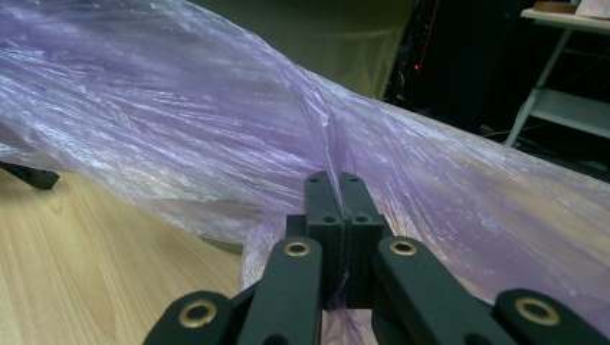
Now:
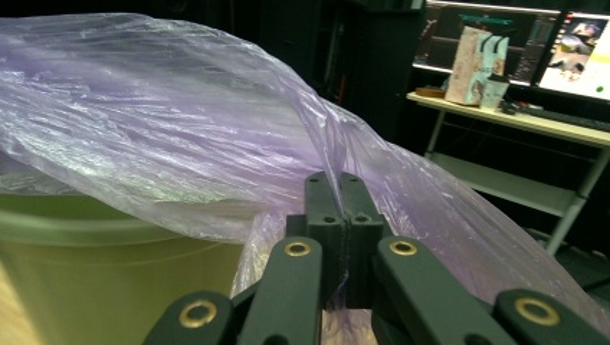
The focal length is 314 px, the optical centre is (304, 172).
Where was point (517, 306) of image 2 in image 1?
on the gripper
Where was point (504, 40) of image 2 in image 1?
out of view
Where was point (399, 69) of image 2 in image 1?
out of view
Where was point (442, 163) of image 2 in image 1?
[554, 101]
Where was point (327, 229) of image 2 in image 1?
on the gripper
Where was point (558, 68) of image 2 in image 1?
out of view
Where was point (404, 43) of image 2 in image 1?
out of view
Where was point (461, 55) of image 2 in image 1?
out of view
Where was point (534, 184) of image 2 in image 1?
out of view
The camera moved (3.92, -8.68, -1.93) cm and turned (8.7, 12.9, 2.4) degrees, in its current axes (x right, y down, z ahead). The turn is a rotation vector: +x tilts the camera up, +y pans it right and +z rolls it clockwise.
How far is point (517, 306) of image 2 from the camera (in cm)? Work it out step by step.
Match in image 1: it moves with the camera, so can't triangulate
Estimated depth ≈ 5.4 cm
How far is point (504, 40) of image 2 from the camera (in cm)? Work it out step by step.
Match in image 1: out of view, so can't triangulate
Estimated depth ≈ 130.0 cm
